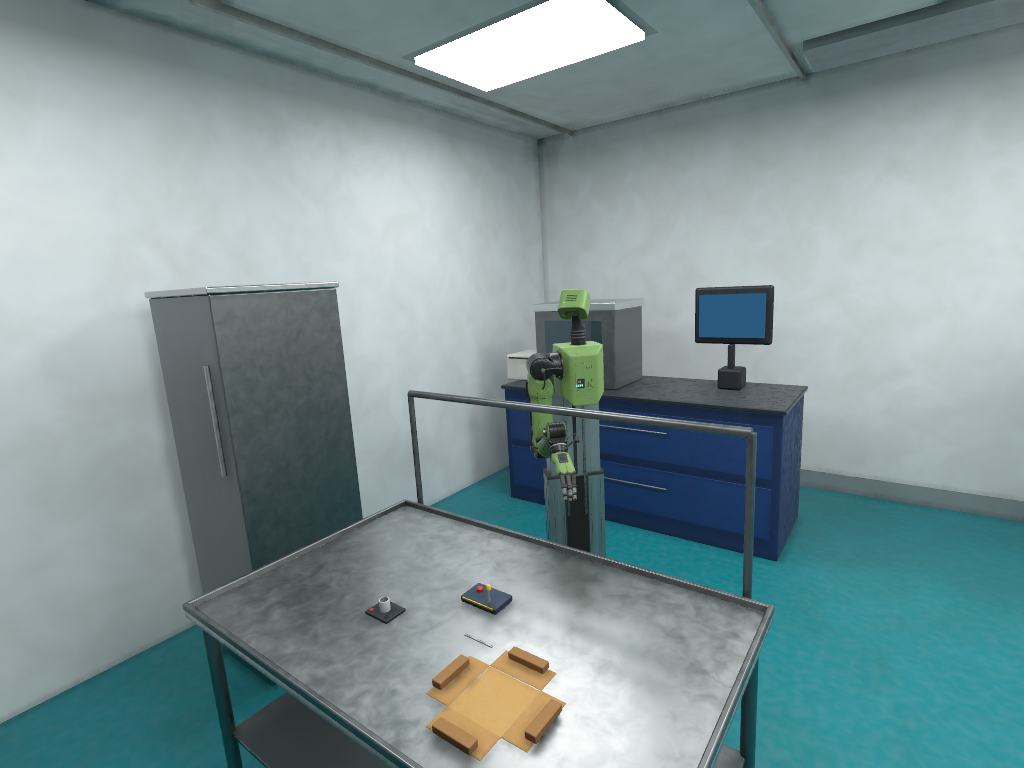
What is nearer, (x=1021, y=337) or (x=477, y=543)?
(x=477, y=543)

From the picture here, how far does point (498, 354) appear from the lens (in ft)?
16.93

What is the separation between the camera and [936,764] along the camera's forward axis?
197.6 cm

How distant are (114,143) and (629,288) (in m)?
3.98

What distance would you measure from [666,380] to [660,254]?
1.33 m

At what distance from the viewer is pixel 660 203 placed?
4.81m

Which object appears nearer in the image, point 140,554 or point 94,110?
point 94,110

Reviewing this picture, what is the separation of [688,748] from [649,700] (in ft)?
0.46

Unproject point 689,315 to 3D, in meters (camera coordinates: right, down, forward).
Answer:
(1.603, -0.619, 4.841)

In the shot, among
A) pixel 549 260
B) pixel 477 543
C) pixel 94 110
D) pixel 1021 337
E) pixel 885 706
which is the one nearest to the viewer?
pixel 477 543

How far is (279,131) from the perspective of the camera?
3.27 m

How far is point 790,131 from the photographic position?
13.515ft

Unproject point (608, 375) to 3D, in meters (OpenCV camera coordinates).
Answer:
(0.717, -0.063, 3.985)

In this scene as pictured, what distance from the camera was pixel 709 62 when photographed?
3.66m

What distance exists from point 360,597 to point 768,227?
4.14 meters

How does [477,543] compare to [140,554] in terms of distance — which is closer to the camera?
[477,543]

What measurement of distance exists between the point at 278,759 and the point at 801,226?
15.072ft

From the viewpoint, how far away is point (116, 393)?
2693 mm

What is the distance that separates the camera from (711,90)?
4239mm

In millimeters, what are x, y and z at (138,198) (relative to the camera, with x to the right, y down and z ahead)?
(-1888, -938, 2710)

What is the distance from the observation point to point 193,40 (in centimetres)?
286.0

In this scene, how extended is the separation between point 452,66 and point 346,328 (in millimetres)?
1834

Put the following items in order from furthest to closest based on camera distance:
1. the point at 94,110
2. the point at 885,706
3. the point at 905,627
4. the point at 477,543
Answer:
the point at 905,627 > the point at 94,110 > the point at 885,706 > the point at 477,543
